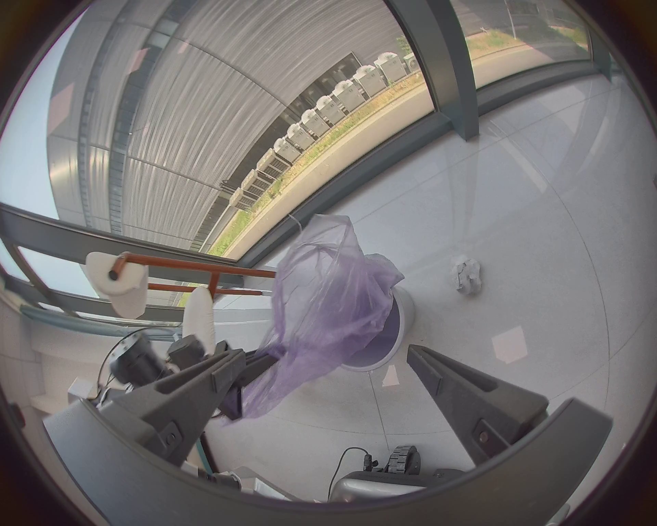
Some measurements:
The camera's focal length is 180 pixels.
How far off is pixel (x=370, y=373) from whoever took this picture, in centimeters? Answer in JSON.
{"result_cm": 53}
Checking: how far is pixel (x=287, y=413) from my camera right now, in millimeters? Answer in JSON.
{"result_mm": 727}
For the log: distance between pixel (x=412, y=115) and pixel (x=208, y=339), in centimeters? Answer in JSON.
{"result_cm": 98}
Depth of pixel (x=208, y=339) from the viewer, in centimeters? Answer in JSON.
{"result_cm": 41}
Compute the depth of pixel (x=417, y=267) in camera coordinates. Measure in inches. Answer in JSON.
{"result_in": 20}
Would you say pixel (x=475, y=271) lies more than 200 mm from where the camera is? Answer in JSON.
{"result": true}
